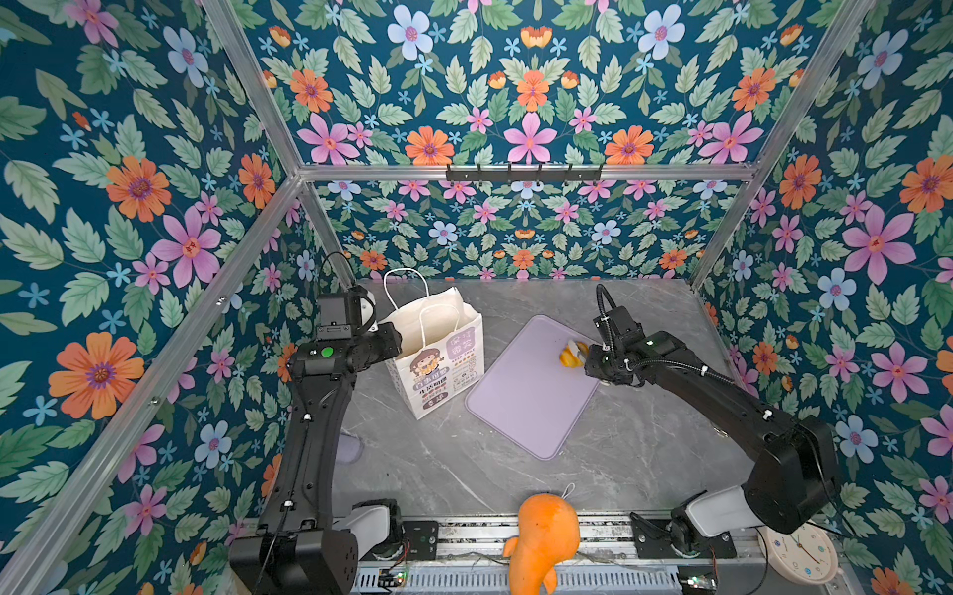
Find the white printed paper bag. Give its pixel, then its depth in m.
(442, 354), 0.813 m
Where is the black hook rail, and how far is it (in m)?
(480, 175), 0.936 m
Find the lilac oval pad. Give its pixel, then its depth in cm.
(350, 447), 85.9 cm
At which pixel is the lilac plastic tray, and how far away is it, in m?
(538, 401), 0.950 m
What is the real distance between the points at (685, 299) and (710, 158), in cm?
43.9
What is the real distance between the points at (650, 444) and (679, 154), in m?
0.73
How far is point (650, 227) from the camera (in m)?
1.11
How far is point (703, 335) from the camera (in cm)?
110.0
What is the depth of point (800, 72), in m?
0.78
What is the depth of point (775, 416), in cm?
46.3
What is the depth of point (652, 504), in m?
0.81
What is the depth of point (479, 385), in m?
0.98
